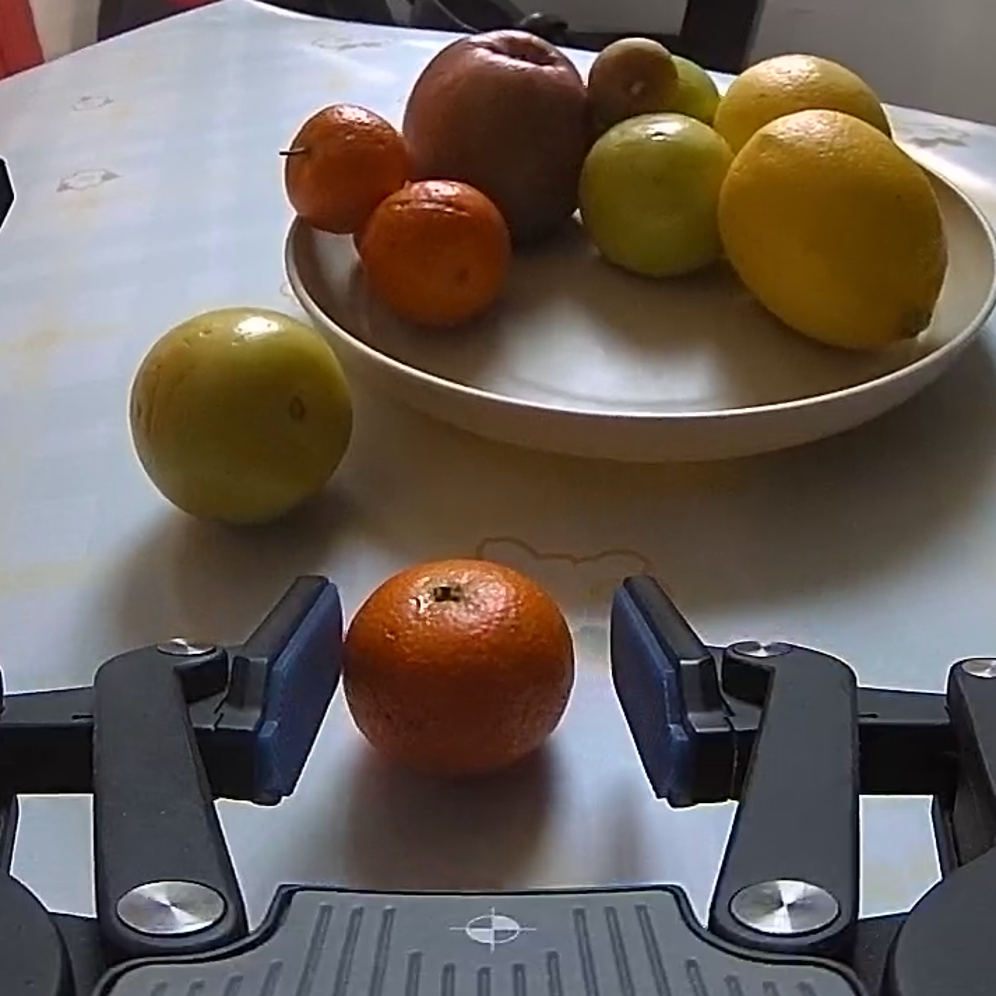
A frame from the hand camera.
the green fruit at pixel [236, 398] width (mm): 46
depth reading for the green fruit at pixel [236, 398] (mm): 202
